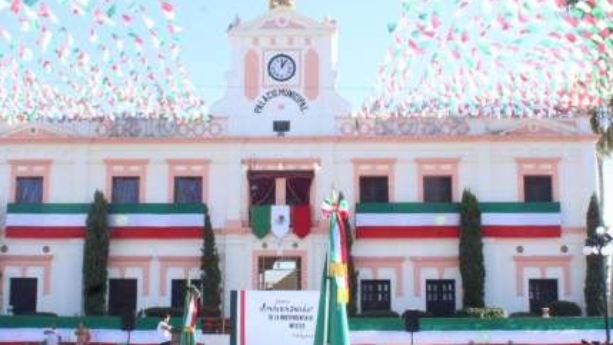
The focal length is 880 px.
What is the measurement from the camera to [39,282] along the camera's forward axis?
32.0 meters

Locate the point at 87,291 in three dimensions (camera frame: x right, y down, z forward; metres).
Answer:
(-7.90, 4.28, 31.26)

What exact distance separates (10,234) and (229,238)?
26.6ft

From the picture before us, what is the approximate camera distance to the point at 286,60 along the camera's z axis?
109ft

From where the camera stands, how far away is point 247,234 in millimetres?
32044

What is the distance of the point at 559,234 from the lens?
104 feet

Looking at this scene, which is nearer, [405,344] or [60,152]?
[405,344]

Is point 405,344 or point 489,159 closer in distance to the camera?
point 405,344

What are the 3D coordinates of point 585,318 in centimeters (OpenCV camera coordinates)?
(846, 443, 2665)

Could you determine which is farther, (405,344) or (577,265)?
(577,265)

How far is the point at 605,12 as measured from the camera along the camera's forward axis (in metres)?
15.3

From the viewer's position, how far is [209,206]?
32.4m

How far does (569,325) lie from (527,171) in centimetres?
773

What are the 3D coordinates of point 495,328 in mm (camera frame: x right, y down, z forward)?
(5693, 4706, 26396)

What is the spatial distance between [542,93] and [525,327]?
7.00m

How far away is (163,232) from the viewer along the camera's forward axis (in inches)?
1262

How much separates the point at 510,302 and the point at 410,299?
3.61 metres

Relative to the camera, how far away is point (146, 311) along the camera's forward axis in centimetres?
3030

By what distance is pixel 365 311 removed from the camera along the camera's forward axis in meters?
31.1

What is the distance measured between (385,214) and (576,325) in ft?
27.1

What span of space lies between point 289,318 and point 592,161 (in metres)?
18.3
